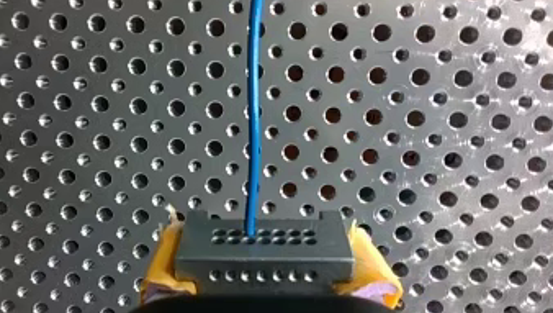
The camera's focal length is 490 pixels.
[INFO] line length the connector at pixel [265, 246] to pixel [506, 300]: 20.3 cm
[INFO] distance from pixel [56, 58] to pixel [31, 254]: 11.1 cm
[INFO] measured depth of pixel [506, 300]: 26.4 cm
